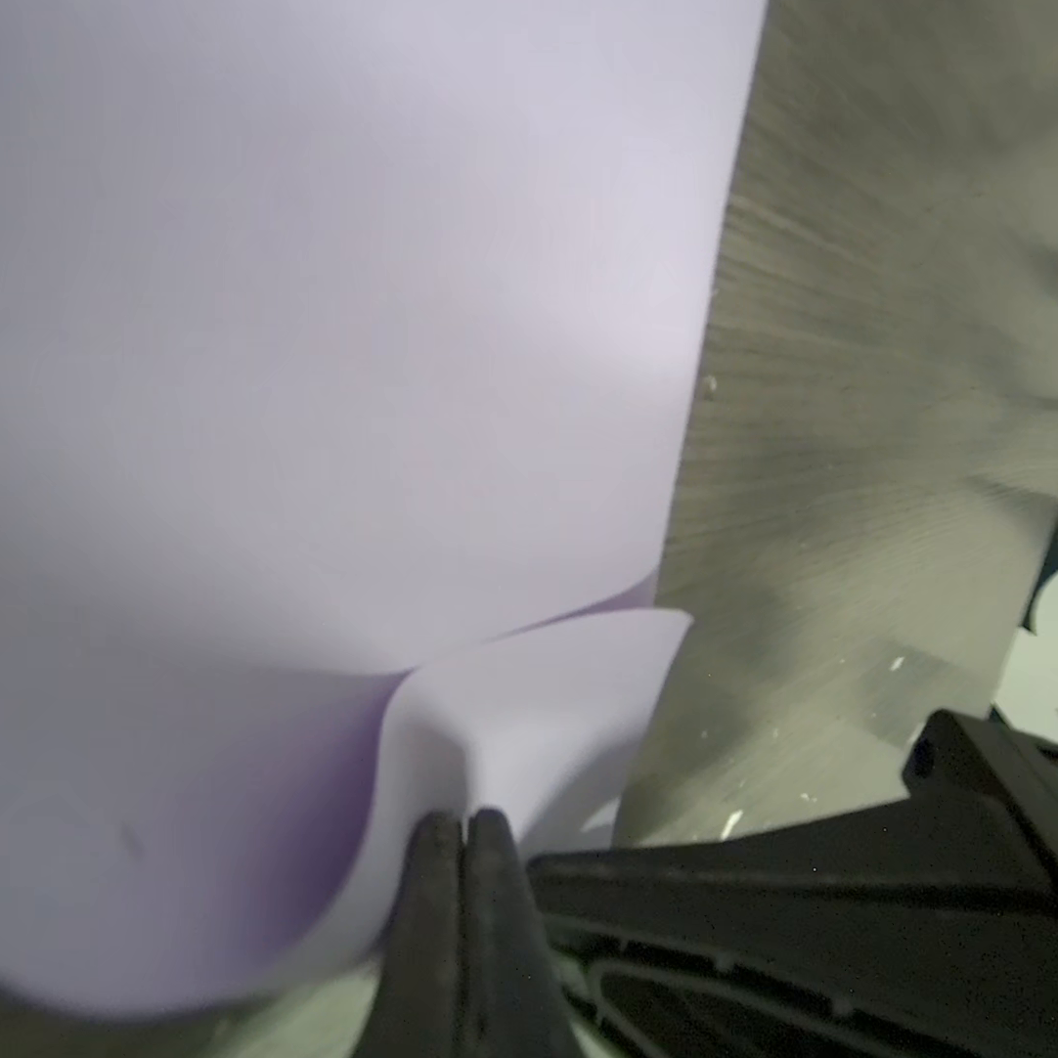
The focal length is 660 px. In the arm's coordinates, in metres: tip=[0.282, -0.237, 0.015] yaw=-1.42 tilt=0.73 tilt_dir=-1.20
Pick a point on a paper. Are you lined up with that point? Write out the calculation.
Paper: pixel (131, 281)
Going straight down, the gripper lands at: (432, 841)
Gap right in the picture: about -0.032 m
Gap up in the picture: about 0.076 m
Picture right, in the arm's axes = (cos(yaw), sin(yaw)) = (cos(-1.42), sin(-1.42)) = (0.150, -0.989)
Picture up, in the arm's axes = (-sin(yaw), cos(yaw)) = (0.989, 0.150)
Move = gap right * picture right + gap up * picture up = -0.032 * (0.150, -0.989) + 0.076 * (0.989, 0.150) = (0.070, 0.043) m
Target = tip + move = (0.282, -0.237) + (0.070, 0.043) = (0.352, -0.194) m
Length of the move = sqrt(0.070^2 + 0.043^2) = 0.082 m
Lined up (within 0.02 m)? 0.082 >= 0.02, so no
